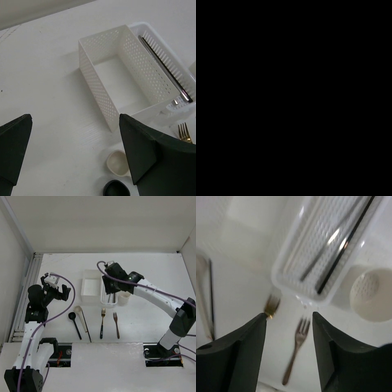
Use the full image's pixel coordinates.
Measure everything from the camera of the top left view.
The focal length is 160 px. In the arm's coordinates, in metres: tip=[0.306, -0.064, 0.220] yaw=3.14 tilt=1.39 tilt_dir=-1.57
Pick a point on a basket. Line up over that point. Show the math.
Basket: pixel (193, 87)
Going straight down, the gripper lands at: (80, 156)
Gap right in the picture ≈ 0.265 m
Gap up in the picture ≈ 0.141 m
Picture right, in the arm's axes = (cos(yaw), sin(yaw)) = (cos(3.14), sin(3.14)) = (-1.000, 0.002)
Picture up, in the arm's axes = (-sin(yaw), cos(yaw)) = (-0.002, -1.000)
Move = gap right × picture right + gap up × picture up = 0.265 × (-1.000, 0.002) + 0.141 × (-0.002, -1.000) = (-0.265, -0.140) m
Goal = tip + move = (0.306, -0.064) + (-0.265, -0.140) = (0.041, -0.204) m
Length of the move = √((-0.265)² + (-0.140)²) = 0.300 m
Already lined up (within 0.02 m)? 0.300 ≥ 0.02, so no
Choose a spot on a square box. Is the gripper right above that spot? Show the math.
Square box: pixel (96, 86)
Going straight down, the gripper lands at: (80, 156)
Gap right in the picture ≈ 0.036 m
Gap up in the picture ≈ 0.131 m
Picture right, in the arm's axes = (cos(yaw), sin(yaw)) = (cos(3.14), sin(3.14)) = (-1.000, 0.002)
Picture up, in the arm's axes = (-sin(yaw), cos(yaw)) = (-0.002, -1.000)
Move = gap right × picture right + gap up × picture up = 0.036 × (-1.000, 0.002) + 0.131 × (-0.002, -1.000) = (-0.036, -0.131) m
Goal = tip + move = (0.306, -0.064) + (-0.036, -0.131) = (0.270, -0.195) m
Length of the move = √((-0.036)² + (-0.131)²) = 0.136 m
Lined up (within 0.02 m)? 0.136 ≥ 0.02, so no
